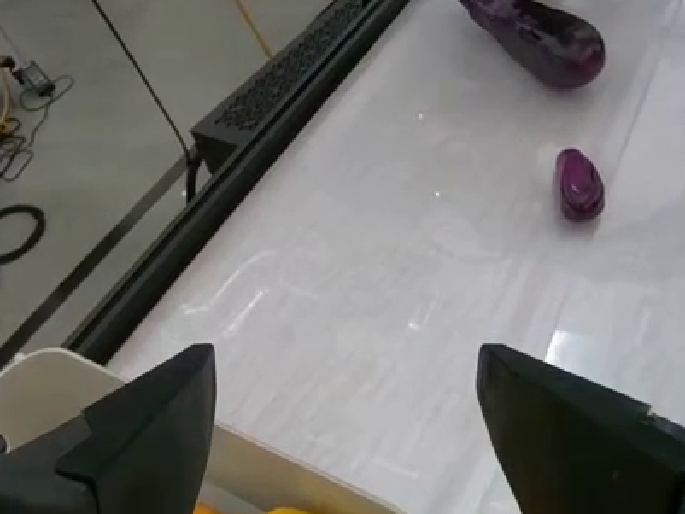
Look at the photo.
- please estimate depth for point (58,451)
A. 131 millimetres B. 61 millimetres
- B
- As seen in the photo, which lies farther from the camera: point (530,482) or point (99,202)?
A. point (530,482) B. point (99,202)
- B
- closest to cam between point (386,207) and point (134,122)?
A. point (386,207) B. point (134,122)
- A
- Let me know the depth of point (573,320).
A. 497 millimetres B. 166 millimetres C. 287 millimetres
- C
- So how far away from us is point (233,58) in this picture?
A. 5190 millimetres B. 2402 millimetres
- B
